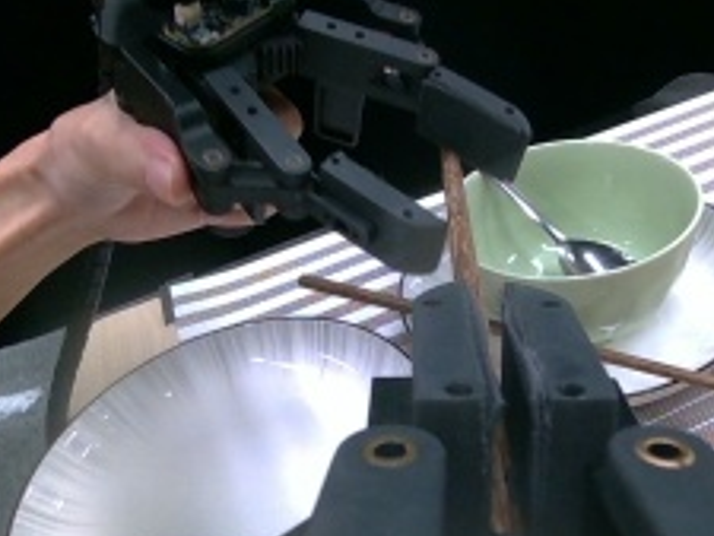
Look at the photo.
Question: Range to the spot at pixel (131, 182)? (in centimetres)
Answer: 27.0 centimetres.

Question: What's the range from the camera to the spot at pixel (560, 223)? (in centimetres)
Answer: 37.2 centimetres.

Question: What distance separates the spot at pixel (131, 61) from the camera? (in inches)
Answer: 8.7 inches.

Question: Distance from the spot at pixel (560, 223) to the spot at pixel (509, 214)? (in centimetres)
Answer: 2.9 centimetres.

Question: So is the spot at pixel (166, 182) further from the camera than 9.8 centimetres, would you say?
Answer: Yep.

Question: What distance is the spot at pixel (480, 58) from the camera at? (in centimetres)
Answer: 144.9 centimetres.

